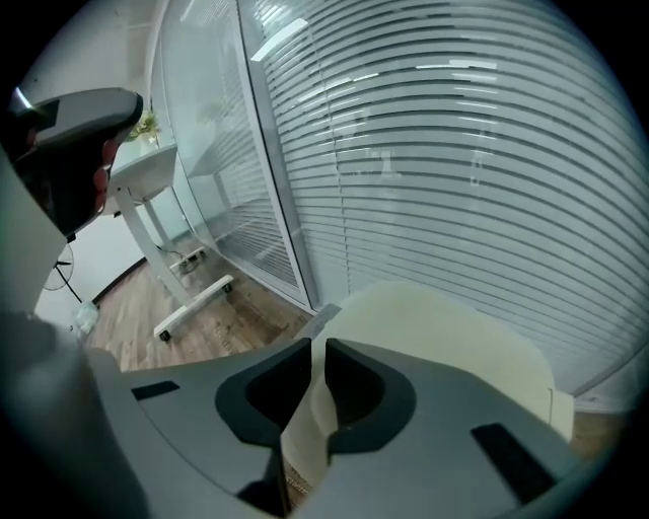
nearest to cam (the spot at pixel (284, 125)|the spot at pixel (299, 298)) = The spot at pixel (284, 125)
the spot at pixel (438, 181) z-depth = 17.7 cm
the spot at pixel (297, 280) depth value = 51.8 cm
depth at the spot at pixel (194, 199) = 93.6 cm
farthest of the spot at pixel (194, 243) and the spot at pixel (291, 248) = The spot at pixel (194, 243)
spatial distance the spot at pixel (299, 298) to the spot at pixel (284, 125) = 60.8 cm
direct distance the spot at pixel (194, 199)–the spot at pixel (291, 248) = 113.6 cm
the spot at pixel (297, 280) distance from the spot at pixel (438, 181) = 46.5 cm
